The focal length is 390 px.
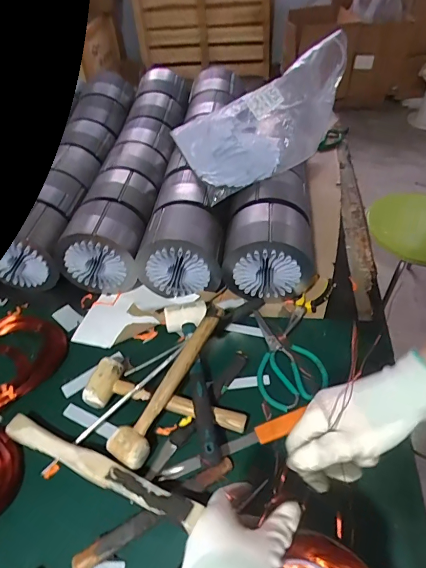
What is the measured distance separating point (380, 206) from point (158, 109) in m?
0.97

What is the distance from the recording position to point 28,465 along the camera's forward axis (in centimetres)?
58.6

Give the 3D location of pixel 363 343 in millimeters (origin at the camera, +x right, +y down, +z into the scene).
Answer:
(275, 109, 717)

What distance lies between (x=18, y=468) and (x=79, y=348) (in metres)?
0.21

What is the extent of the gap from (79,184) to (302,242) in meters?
0.52

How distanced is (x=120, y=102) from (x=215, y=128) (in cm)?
41.2

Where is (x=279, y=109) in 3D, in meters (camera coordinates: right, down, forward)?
(0.159, -0.419, 0.938)

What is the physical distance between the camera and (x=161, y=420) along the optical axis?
0.61m

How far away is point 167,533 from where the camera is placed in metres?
0.54

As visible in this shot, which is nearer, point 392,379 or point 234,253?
point 392,379

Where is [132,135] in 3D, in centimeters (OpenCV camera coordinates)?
(-20.6, -38.3, 100.9)

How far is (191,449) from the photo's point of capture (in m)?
0.57

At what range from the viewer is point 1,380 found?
682 mm

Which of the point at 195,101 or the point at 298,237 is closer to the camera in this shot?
the point at 298,237

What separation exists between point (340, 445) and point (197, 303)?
1.368 feet

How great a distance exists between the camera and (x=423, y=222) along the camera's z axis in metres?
1.55

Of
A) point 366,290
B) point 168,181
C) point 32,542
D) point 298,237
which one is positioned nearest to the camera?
point 32,542

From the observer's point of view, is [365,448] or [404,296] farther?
[404,296]

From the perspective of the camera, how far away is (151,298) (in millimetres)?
790

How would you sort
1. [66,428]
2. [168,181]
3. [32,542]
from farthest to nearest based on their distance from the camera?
[168,181]
[66,428]
[32,542]

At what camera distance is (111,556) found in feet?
1.66

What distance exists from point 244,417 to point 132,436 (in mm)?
166

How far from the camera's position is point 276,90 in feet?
2.54
